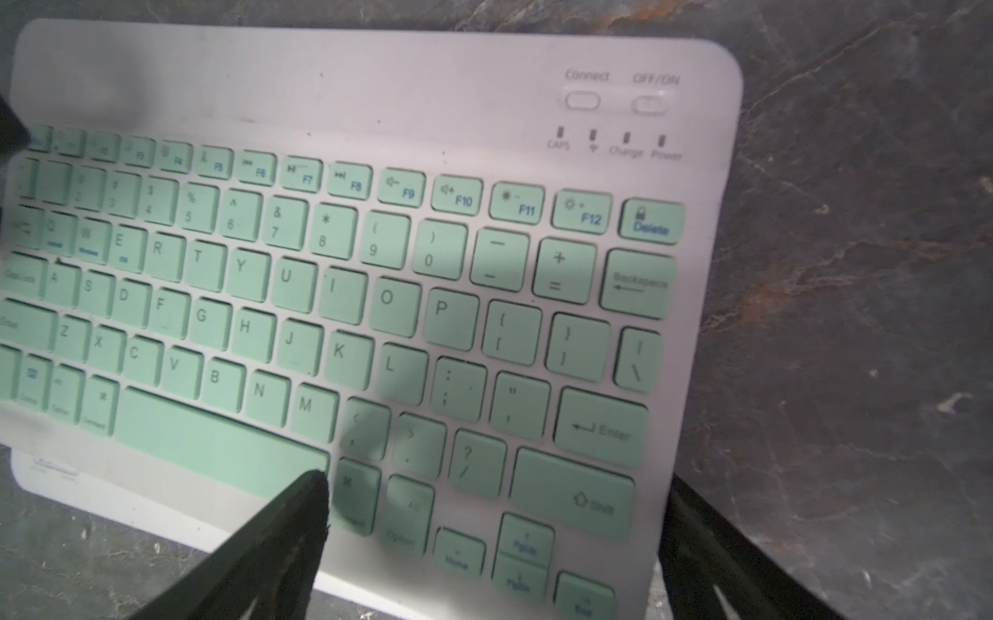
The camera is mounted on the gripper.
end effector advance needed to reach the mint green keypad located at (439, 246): 3.1 centimeters
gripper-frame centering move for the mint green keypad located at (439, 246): 1.4 centimeters left and 5.7 centimeters up
